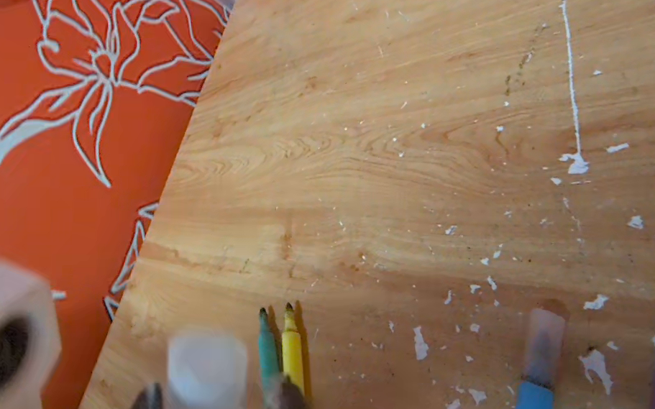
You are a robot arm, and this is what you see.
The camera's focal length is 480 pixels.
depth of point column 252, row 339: 45.6 cm.
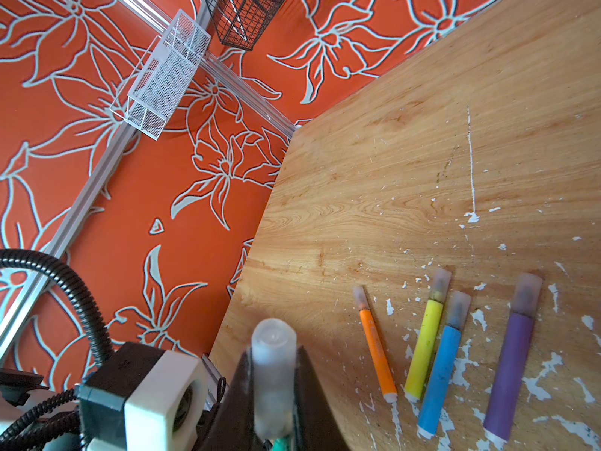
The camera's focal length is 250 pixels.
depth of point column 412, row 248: 35.6 cm.
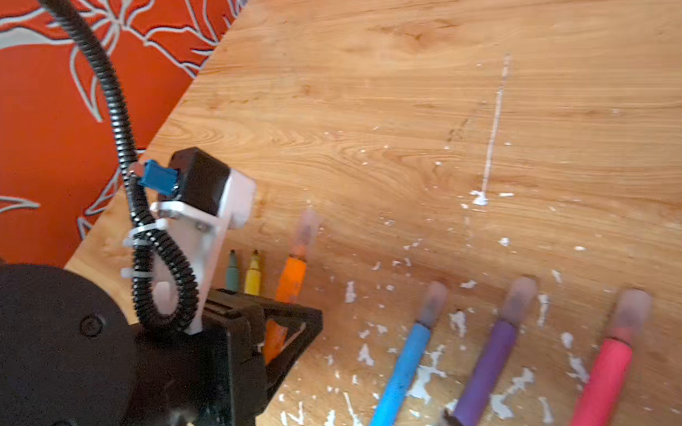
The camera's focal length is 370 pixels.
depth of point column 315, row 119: 49.1 cm.
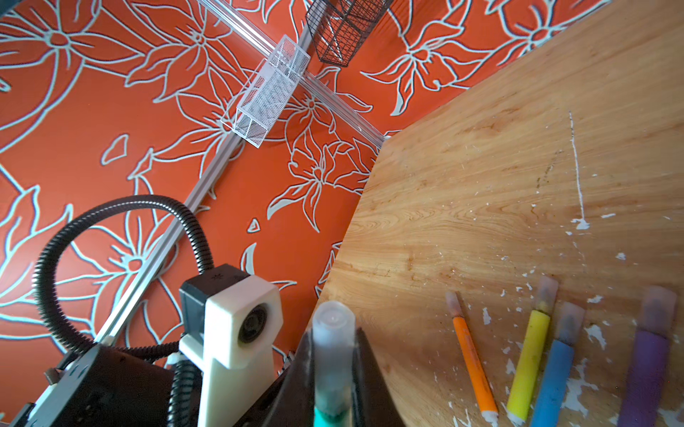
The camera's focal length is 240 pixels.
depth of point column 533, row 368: 22.9 cm.
